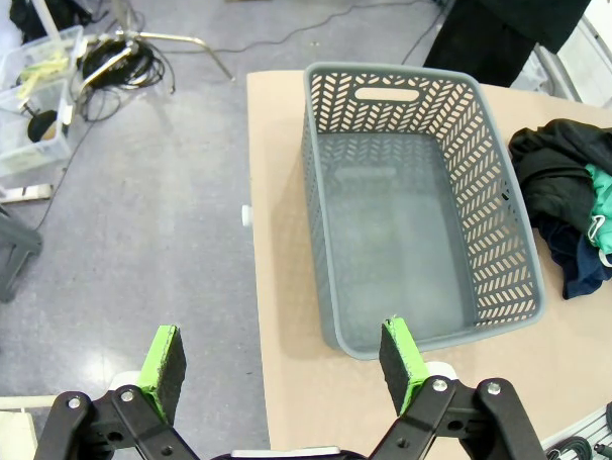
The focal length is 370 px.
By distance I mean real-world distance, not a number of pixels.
How much is the distance from the spot at pixel (537,26) to the spot at pixel (134,422)? Reply in plain English. Answer: Just about 0.87 m.
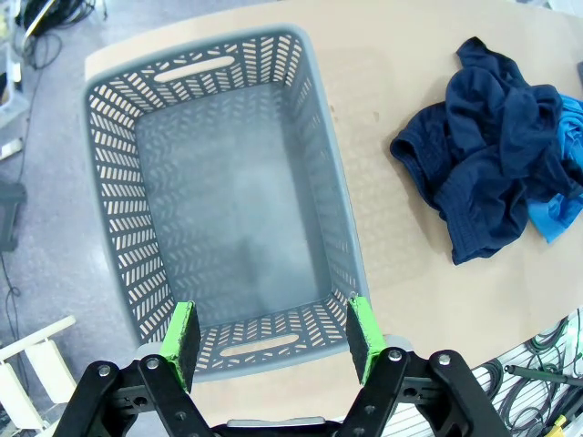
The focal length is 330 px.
How much is the distance from the spot at pixel (33,320) to the spot at pixel (568,151)? Reply in plain English. Answer: Just about 1.99 m.
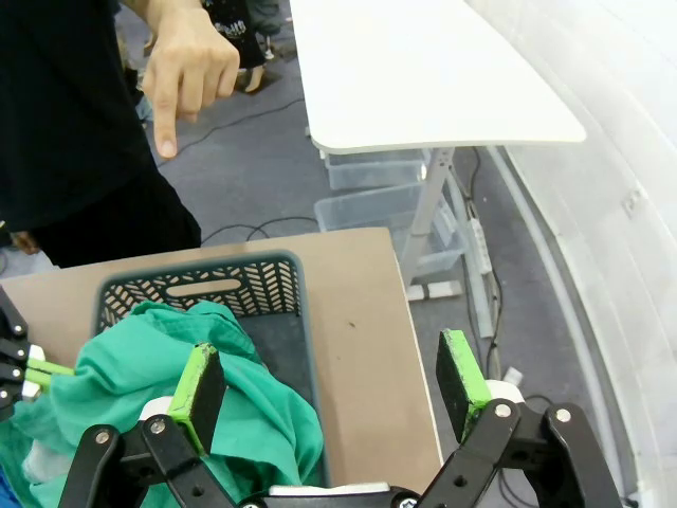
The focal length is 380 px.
How much is the distance from the spot at pixel (421,231) to the spot at pixel (650,133)? Reply in plain English. Answer: Just about 0.84 m.
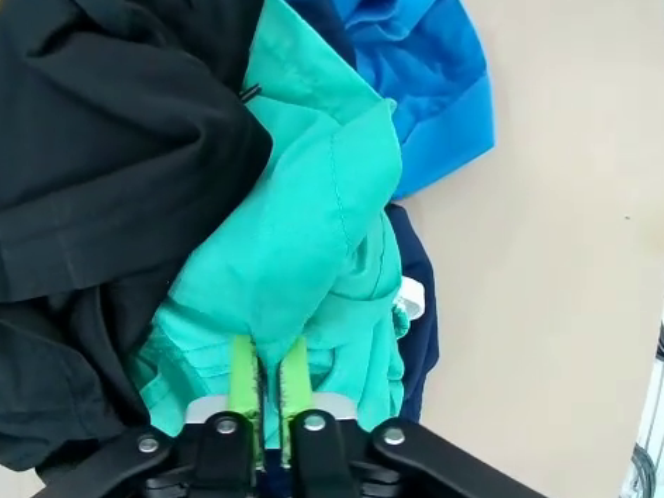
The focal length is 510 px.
How much is the distance from the spot at pixel (28,260) to the spot at pixel (16,380)? Reply in plain English. Answer: Just about 0.04 m.
